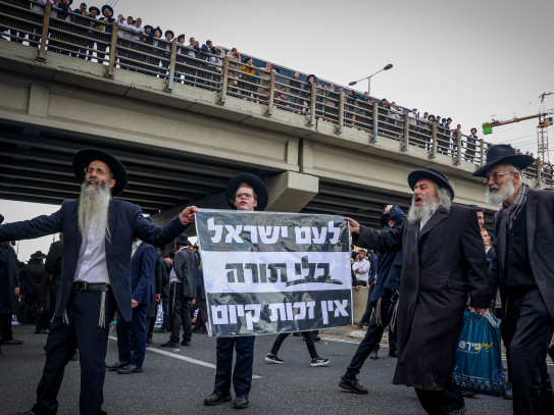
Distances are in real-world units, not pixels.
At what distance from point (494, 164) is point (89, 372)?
337 cm

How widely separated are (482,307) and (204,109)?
48.5ft

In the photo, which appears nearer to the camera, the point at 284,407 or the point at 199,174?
the point at 284,407

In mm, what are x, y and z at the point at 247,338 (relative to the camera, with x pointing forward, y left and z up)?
(4617, 267, -1185)

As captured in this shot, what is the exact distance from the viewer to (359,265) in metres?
16.8

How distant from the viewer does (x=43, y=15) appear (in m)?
13.9

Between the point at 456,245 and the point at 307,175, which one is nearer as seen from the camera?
the point at 456,245

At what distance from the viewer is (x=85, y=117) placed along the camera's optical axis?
15.8 metres

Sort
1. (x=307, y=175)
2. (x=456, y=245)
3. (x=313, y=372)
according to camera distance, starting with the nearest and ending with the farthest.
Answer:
(x=456, y=245) → (x=313, y=372) → (x=307, y=175)

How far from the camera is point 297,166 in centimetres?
2005

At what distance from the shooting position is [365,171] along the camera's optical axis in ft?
71.2

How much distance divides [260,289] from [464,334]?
1.78m

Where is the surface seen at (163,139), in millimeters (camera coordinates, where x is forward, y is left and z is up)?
(17105, 3782, 2286)

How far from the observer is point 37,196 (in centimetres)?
2696

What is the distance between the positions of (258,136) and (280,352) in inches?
446

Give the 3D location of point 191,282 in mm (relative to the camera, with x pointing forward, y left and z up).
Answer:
(10266, 1720, -1518)

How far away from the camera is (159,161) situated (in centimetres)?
1908

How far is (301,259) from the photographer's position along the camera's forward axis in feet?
15.7

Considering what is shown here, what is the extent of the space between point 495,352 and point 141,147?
598 inches

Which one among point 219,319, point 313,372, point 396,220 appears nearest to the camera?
point 219,319

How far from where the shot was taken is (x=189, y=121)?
17548 millimetres

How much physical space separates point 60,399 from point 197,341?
20.7ft

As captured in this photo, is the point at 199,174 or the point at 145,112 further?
the point at 199,174
